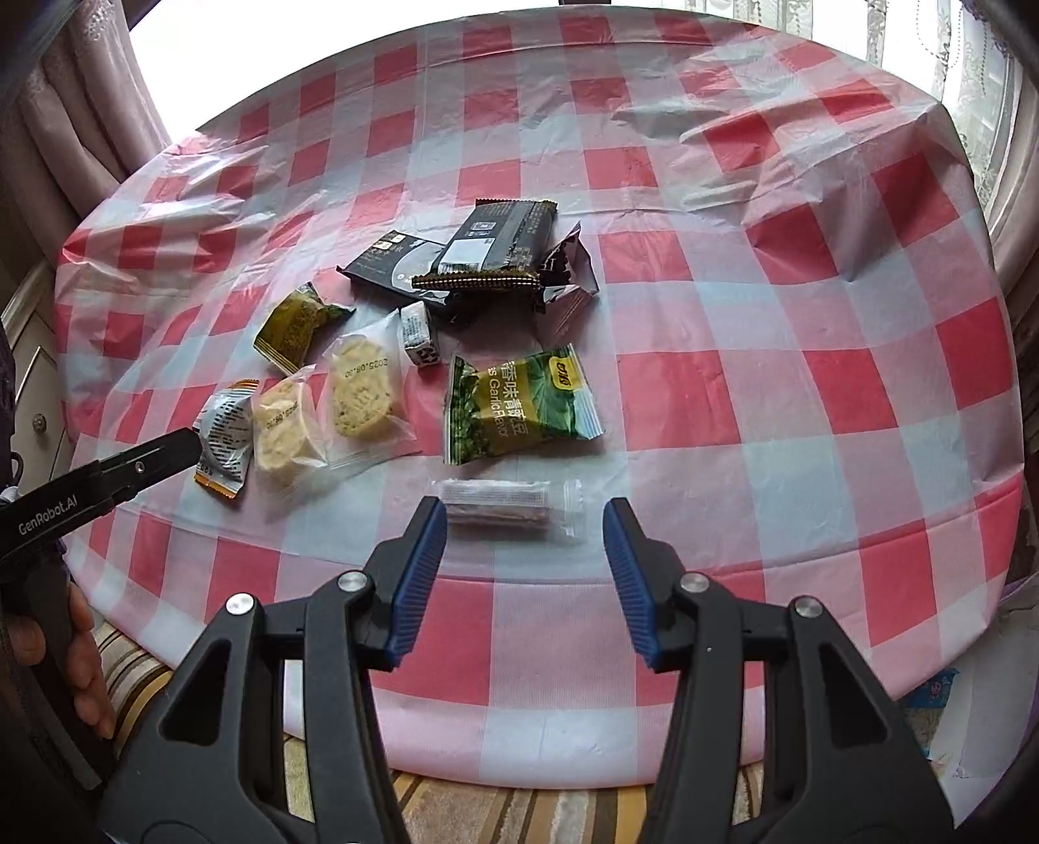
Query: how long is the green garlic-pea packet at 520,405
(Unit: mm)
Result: Somewhere around 67mm.
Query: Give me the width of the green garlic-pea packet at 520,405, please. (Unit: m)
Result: About 0.041m.
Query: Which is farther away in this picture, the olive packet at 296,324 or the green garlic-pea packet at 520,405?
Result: Farther: the olive packet
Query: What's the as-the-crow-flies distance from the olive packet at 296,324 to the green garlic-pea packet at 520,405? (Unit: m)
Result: It comes to 0.163m.
